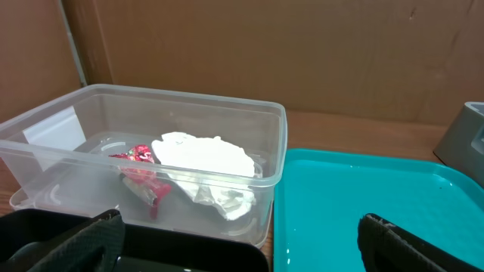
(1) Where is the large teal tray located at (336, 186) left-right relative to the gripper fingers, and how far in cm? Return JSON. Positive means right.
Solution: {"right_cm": 14.0}
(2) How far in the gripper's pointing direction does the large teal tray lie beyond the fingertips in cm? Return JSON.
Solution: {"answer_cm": 22.6}
